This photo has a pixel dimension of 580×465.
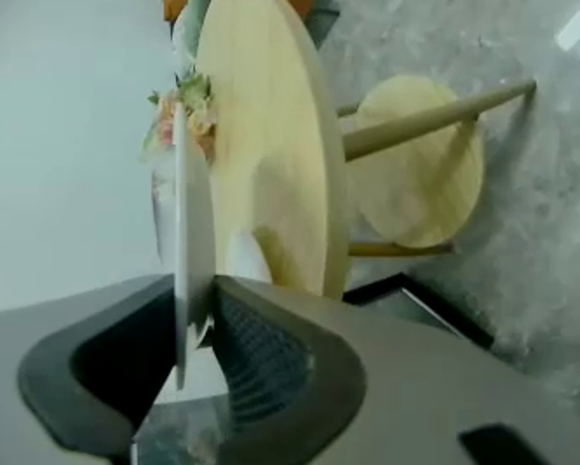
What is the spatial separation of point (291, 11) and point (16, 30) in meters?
2.038

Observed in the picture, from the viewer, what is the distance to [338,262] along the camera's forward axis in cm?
15.9

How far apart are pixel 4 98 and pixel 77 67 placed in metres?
0.453

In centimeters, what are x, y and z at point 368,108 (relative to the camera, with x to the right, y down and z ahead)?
(20.8, -29.1, 62.3)

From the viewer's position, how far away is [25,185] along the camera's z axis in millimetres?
753

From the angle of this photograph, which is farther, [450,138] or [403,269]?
[403,269]

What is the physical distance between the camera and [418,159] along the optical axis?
0.564 metres

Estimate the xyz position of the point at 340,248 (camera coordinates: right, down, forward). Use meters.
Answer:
(0.028, 0.009, 0.157)

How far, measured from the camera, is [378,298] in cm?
90.0

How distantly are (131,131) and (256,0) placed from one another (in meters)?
1.129

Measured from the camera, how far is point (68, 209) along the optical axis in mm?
840

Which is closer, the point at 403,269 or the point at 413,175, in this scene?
the point at 413,175

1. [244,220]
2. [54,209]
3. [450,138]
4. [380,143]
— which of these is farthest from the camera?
[54,209]

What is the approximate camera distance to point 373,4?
0.760 m

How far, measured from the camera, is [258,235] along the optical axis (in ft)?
0.793

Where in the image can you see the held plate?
[192, 209]

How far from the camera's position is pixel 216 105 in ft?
1.087

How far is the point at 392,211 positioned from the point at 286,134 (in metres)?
0.535
